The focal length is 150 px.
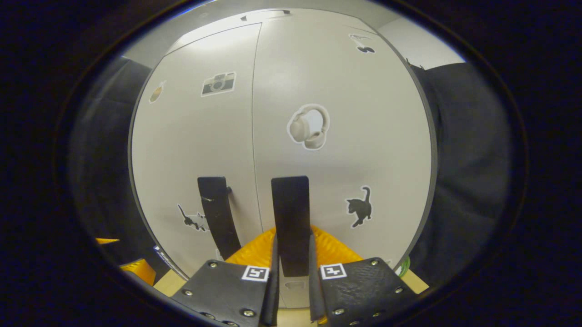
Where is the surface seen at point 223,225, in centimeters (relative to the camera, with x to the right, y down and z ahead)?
(-6.3, 6.2, 11.5)

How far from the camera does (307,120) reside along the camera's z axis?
136 mm

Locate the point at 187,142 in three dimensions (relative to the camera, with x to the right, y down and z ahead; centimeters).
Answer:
(-12.0, -3.2, 13.3)

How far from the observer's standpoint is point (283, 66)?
0.131 metres

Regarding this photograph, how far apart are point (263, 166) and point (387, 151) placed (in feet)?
0.451

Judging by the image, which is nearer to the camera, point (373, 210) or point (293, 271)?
point (293, 271)

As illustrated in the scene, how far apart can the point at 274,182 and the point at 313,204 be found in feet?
0.183

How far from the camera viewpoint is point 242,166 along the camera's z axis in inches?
5.58

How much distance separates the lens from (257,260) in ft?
0.258

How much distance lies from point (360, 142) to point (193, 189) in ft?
0.634

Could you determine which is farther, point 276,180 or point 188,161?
point 188,161

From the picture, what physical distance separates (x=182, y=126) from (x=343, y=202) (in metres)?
0.210

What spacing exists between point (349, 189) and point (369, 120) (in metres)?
0.089

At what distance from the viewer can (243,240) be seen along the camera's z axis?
5.97 inches

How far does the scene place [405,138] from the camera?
0.139 meters

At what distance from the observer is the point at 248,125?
138 mm

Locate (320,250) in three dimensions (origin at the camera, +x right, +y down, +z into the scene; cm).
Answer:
(2.2, 7.1, 9.1)

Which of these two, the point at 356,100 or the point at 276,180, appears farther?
the point at 356,100

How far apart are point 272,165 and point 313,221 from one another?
8.2 centimetres

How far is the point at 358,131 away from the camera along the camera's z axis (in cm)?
13.6

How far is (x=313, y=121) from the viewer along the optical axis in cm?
13.6
